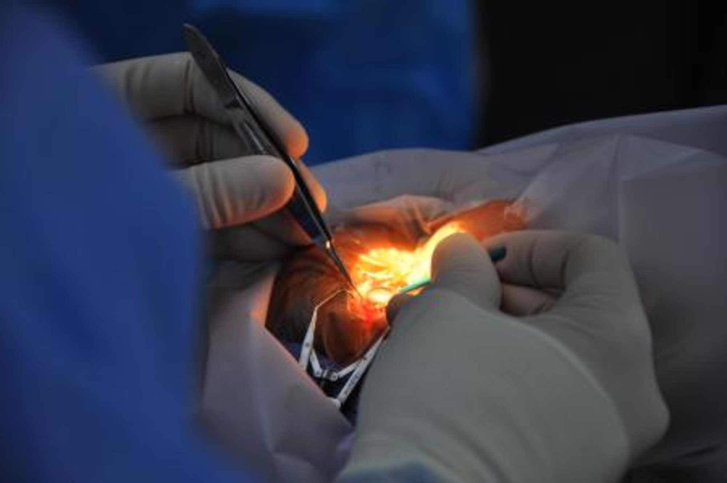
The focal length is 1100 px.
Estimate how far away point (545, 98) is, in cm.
50.3
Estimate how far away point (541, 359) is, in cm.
32.0
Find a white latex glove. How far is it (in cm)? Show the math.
Location: (216, 151)
Edges: (140, 60), (293, 243)
Span in the image = √((293 − 140)² + (243 − 60)²) = 239 px
Physical span ≈ 8.5 cm
Depth = focal length × physical span / span in the image = 1100 × 8.5 / 239 = 39.1 cm
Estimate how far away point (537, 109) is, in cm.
50.6
